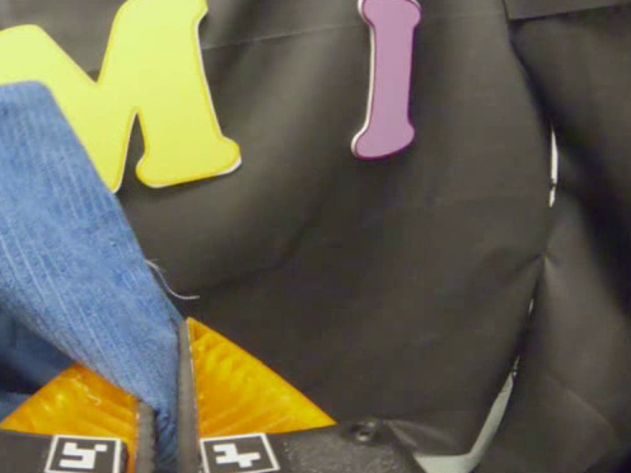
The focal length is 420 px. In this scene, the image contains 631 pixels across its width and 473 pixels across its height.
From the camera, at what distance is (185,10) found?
0.44 meters

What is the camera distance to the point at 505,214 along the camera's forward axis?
0.75 metres

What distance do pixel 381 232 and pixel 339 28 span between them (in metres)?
0.38

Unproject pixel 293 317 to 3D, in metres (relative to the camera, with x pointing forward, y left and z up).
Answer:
(0.734, 0.033, -0.165)

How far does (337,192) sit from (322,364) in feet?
1.45

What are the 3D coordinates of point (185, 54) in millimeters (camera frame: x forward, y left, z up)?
(456, 156, 267)

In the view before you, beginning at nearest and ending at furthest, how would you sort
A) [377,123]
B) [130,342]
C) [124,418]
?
1. [124,418]
2. [130,342]
3. [377,123]

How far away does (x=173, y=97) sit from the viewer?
0.47 m

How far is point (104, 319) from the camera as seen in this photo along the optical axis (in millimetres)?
99

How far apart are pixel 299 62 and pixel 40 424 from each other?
56.4 cm

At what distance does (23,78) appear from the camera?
15.33 inches

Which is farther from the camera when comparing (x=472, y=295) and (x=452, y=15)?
(x=472, y=295)

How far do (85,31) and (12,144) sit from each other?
1.519 ft

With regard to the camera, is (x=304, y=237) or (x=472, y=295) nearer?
(x=304, y=237)

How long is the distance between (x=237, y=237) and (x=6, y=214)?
0.51 meters

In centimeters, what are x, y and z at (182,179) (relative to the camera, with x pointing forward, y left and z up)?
(51.4, 17.6, 8.5)

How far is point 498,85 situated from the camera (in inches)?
26.02

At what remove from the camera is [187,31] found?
446 millimetres

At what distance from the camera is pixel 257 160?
0.55 metres

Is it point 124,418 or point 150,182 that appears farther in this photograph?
point 150,182

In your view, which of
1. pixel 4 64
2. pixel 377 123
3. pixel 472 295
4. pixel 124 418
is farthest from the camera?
pixel 472 295

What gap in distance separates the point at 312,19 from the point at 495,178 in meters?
0.46

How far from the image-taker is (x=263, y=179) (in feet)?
1.84
